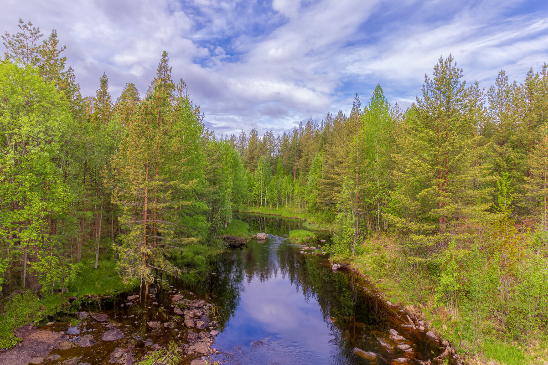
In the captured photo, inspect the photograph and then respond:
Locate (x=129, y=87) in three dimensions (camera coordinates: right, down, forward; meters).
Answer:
(-22.85, -15.09, 38.38)

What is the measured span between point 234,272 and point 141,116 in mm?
19154

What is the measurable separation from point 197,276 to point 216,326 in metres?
10.0

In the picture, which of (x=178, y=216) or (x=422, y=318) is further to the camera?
(x=178, y=216)

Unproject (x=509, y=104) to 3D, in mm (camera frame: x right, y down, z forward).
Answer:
(28197, -9408, 29078)

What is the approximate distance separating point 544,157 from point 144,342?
34396 mm

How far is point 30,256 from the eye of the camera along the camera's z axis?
1703cm

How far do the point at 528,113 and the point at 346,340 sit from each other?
1203 inches

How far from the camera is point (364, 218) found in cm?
3669

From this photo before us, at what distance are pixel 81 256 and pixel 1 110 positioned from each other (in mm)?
14378

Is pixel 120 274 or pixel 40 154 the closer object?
pixel 40 154

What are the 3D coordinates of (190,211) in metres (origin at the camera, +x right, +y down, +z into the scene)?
(-9.52, 3.32, 27.59)

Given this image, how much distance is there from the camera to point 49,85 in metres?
16.3

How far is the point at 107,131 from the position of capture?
22656 millimetres

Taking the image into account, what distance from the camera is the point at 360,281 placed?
83.1ft

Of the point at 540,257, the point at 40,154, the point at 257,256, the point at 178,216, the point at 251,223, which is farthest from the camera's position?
the point at 251,223

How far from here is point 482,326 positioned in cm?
1287

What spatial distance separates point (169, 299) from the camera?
2005 centimetres

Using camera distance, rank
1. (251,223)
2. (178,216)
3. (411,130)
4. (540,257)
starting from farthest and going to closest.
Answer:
(251,223)
(178,216)
(411,130)
(540,257)

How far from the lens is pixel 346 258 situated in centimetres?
3091

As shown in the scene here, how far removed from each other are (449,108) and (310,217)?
4469cm

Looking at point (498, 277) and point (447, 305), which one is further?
point (447, 305)

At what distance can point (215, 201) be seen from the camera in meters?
38.0
